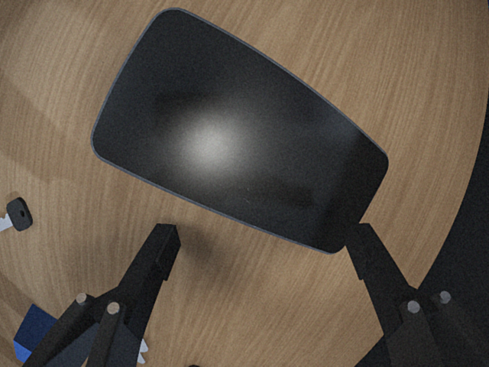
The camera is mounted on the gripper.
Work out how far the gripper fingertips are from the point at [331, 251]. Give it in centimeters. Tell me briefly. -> 5.7 cm in a straight line.
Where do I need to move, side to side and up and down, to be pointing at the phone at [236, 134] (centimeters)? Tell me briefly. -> Translate 1.1 cm to the left and 4.2 cm up.
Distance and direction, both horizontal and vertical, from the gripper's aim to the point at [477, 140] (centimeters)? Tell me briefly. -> 27.0 cm to the right and 2.8 cm up, roughly.
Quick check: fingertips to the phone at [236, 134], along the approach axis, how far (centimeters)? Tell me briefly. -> It's 1.7 cm.
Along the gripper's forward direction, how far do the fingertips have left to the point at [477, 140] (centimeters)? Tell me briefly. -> Still 11.3 cm.
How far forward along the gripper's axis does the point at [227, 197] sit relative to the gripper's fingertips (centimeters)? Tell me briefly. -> I'd say 1.0 cm.
